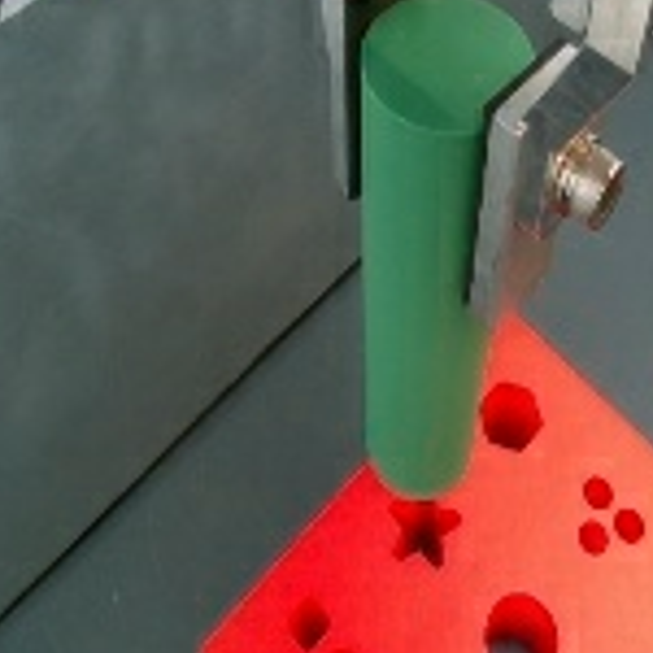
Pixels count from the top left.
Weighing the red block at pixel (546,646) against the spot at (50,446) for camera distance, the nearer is the red block at pixel (546,646).
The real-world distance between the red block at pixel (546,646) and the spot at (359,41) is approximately 278 millimetres.
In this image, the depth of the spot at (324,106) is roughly 478 millimetres.
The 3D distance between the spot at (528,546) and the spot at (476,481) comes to 38 millimetres.
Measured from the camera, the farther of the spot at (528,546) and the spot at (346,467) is the spot at (346,467).
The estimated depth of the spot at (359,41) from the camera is 134 millimetres.
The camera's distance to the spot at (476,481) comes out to 357 millimetres.
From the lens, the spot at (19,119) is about 395 millimetres away.
